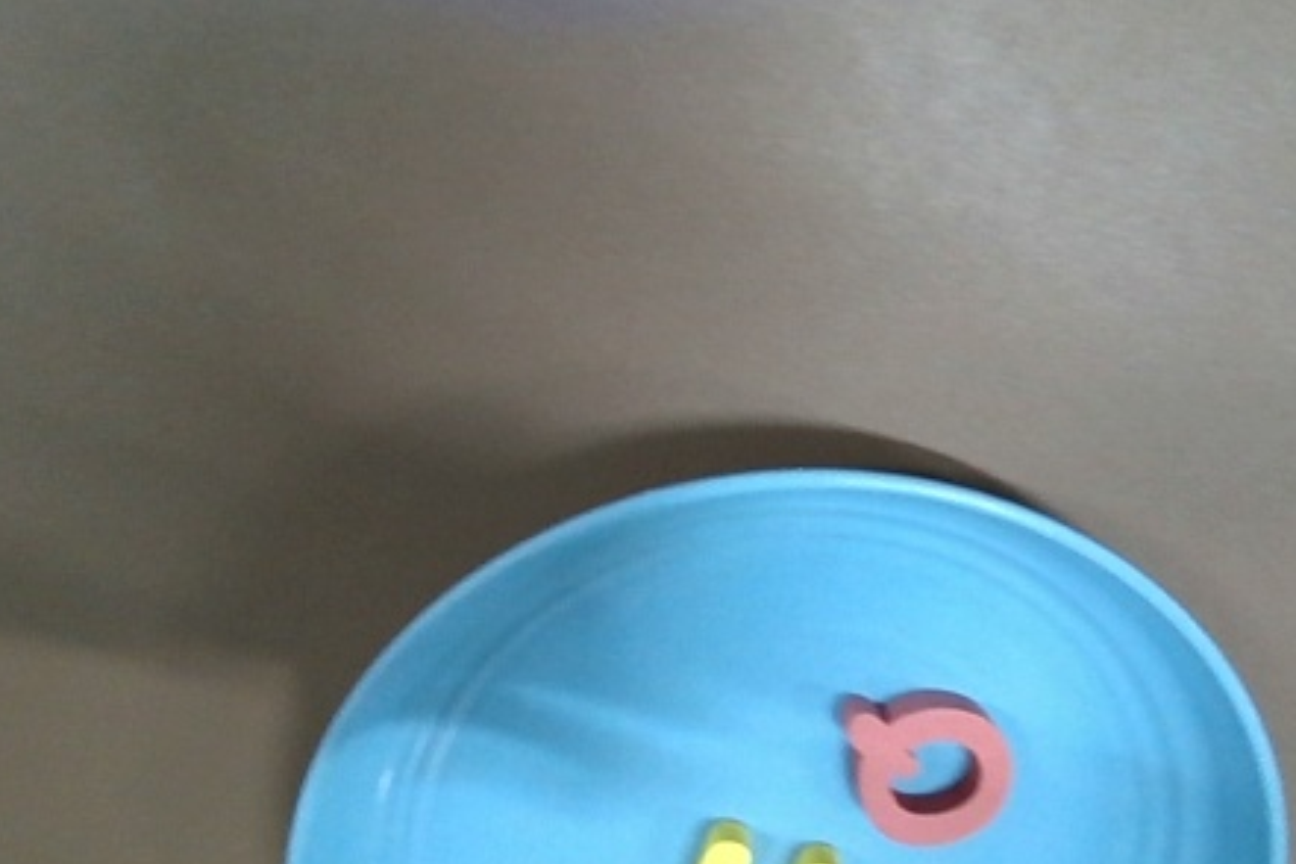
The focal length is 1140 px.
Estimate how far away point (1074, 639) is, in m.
0.22
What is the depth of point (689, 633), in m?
0.22
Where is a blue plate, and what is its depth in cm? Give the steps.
Location: (633, 683)
Opposite edges: (316, 766), (1277, 773)
Size in pixels = √((1277 − 316)² + (773 − 766)²) = 961 px
True size ≈ 17.9 cm
Depth = focal length × true size / size in pixels = 1140 × 17.9 / 961 = 21.2 cm
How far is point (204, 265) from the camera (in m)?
0.20
